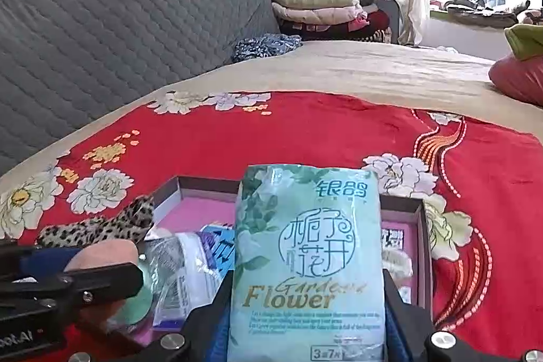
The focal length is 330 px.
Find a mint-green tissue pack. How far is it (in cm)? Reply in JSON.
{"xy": [307, 268], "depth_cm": 9.7}
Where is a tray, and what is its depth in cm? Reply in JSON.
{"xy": [424, 246], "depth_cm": 27.2}
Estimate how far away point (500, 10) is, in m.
2.129
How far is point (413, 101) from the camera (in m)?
0.714
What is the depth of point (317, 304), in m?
0.091
